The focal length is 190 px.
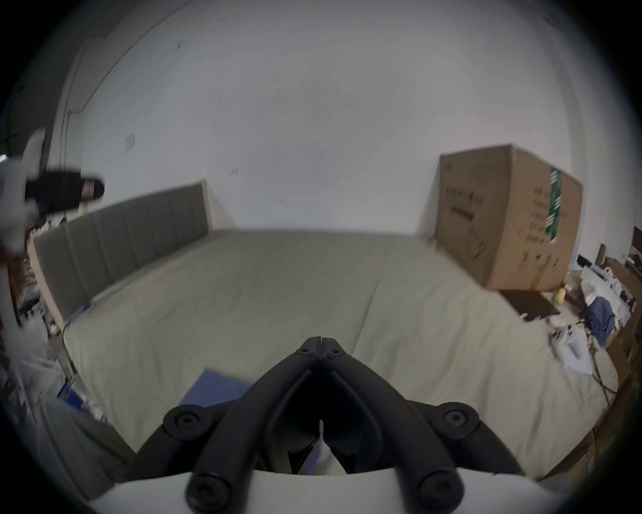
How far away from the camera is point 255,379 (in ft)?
0.936

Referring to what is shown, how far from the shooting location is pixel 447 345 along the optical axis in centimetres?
33.3

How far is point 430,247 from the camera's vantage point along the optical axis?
0.890 meters

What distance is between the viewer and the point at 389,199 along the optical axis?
1037mm

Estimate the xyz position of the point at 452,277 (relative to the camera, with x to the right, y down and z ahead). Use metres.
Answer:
(0.476, 0.073, 0.597)

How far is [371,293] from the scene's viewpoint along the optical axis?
1.753 feet

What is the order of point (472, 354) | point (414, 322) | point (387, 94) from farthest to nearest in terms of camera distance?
point (387, 94) > point (414, 322) > point (472, 354)

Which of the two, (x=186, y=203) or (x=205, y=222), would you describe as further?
(x=205, y=222)

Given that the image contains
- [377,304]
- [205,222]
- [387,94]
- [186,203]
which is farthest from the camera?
[205,222]

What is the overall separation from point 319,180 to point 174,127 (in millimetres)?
1286

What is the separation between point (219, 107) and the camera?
943mm

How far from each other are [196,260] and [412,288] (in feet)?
2.896

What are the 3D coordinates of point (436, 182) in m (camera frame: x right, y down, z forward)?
(0.664, -0.429, 0.942)

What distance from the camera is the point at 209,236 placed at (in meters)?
1.154

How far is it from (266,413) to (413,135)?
1211mm

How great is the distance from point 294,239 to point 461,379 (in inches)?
35.35

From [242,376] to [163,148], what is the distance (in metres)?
1.804

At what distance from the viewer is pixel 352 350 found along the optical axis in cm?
35.1

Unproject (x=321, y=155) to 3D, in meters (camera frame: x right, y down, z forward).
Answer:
(0.006, -0.573, 1.005)

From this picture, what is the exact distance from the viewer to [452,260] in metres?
0.740

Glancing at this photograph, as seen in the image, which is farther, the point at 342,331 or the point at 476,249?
the point at 476,249

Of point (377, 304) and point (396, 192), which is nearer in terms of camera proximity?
point (377, 304)

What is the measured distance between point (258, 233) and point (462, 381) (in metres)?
1.160
